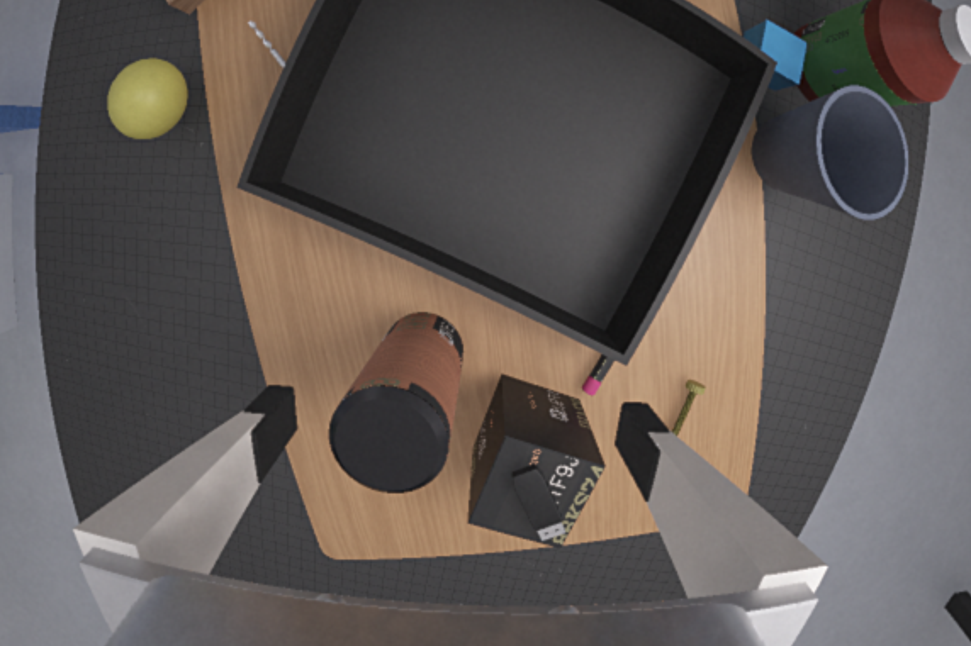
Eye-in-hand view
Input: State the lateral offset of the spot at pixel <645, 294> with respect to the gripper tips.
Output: right: 0.107 m
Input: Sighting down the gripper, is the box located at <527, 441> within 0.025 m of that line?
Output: no
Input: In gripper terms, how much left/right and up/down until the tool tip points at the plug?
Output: right: 0.042 m; down: 0.082 m
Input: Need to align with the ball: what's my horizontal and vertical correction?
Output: left: 0.194 m; up: 0.146 m
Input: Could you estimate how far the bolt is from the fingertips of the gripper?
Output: 0.231 m
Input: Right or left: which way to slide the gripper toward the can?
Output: left
